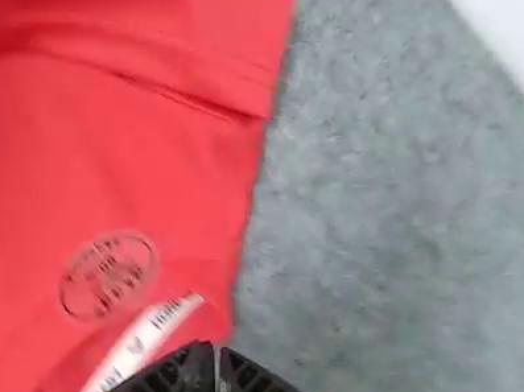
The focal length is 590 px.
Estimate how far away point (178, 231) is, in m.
0.204
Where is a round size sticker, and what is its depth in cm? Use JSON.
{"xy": [111, 269], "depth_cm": 19.5}
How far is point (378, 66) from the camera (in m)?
0.252
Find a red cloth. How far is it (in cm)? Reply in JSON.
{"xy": [44, 114], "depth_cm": 19.6}
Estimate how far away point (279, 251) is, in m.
0.226
